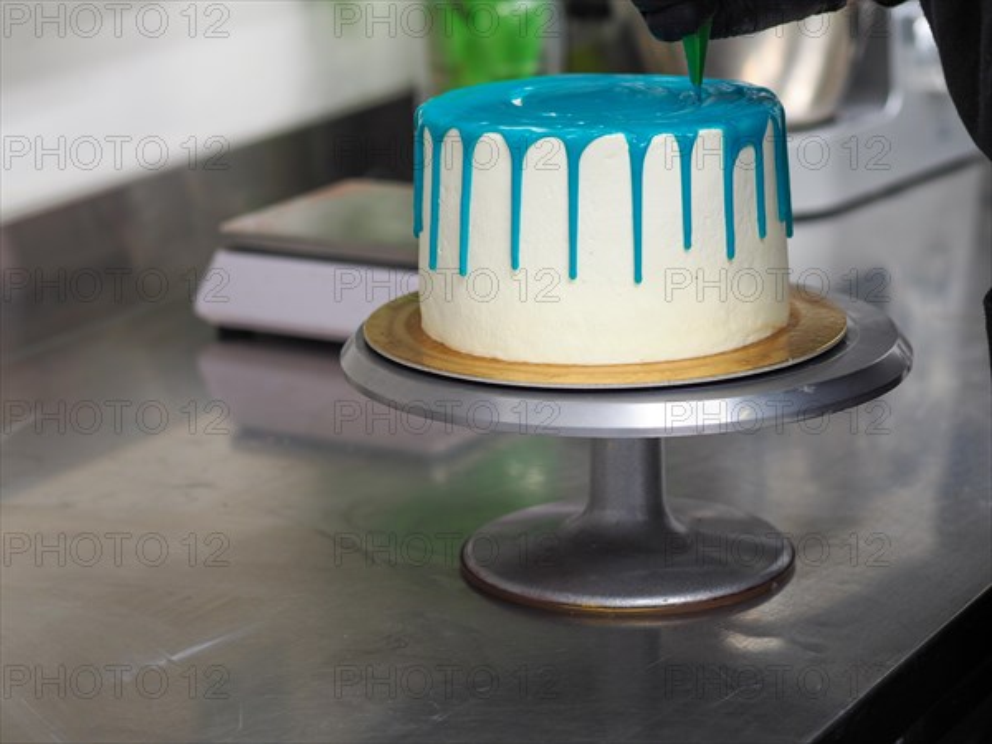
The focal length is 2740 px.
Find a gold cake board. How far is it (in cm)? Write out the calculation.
Position in the image: (715, 367)
Edges: (377, 351), (844, 334)
Size in pixels = sqrt((844 - 377)^2 + (351 - 334)^2) = 467 px
Actual size: about 24.4 cm
Depth = focal length * actual size / size in pixels = 2740 * 24.4 / 467 = 143.2 cm
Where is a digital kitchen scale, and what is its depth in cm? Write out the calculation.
Position in the image: (313, 262)
Edges: (195, 306), (410, 225)
Size in pixels = sqrt((410 - 195)^2 + (306 - 225)^2) = 230 px
Actual size: about 16.3 cm
Depth = focal length * actual size / size in pixels = 2740 * 16.3 / 230 = 194.2 cm
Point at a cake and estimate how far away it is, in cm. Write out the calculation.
Position in the image: (602, 217)
Edges: (414, 220), (791, 217)
Size in pixels = sqrt((791 - 414)^2 + (220 - 217)^2) = 377 px
Actual size: about 19.4 cm
Depth = focal length * actual size / size in pixels = 2740 * 19.4 / 377 = 141.0 cm
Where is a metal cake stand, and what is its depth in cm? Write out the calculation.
Position in the image: (634, 475)
Edges: (465, 544), (906, 371)
Size in pixels = sqrt((906 - 465)^2 + (544 - 371)^2) = 474 px
Actual size: about 25.4 cm
Depth = focal length * actual size / size in pixels = 2740 * 25.4 / 474 = 146.8 cm
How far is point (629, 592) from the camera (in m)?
1.456
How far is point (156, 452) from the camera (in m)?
1.723
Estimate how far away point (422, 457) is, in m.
1.704
